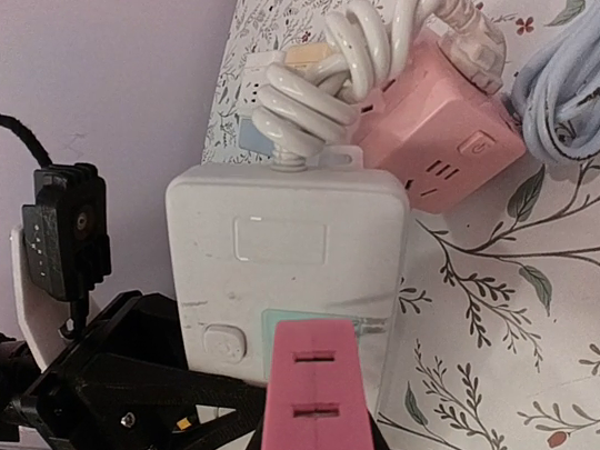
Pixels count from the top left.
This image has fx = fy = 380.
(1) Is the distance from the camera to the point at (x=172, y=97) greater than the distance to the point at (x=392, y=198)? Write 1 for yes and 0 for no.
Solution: 1
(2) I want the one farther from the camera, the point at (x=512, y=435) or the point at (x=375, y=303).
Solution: The point at (x=512, y=435)
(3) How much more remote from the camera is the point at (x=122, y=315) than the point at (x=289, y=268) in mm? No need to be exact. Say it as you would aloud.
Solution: Fifty-two millimetres
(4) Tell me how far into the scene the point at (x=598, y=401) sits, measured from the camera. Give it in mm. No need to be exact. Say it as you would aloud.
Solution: One hundred sixteen millimetres
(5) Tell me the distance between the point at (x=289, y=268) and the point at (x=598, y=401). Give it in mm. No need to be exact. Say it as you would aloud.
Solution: One hundred forty-seven millimetres
